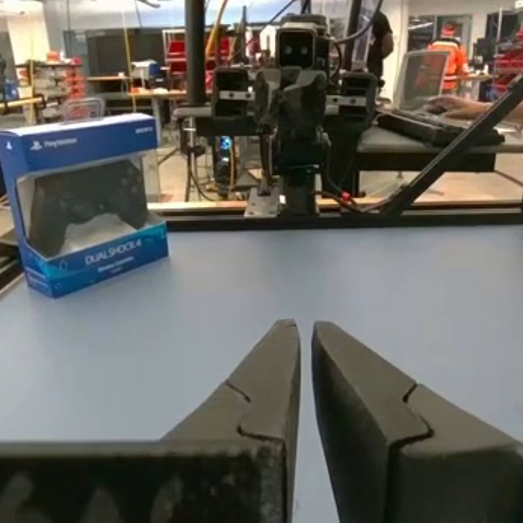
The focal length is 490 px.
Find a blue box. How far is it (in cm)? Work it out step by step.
Position in the image: (91, 233)
Endpoints: (74, 121), (95, 282)
Apparent size = √((95 − 74)² + (282 − 121)²) = 162 px
True size ≈ 20.2 cm
Depth = focal length × true size ÷ apparent size = 490 × 20.2 ÷ 162 = 61.1 cm
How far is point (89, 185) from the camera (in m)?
0.62
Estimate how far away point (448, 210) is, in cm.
81.7
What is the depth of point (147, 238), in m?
0.69
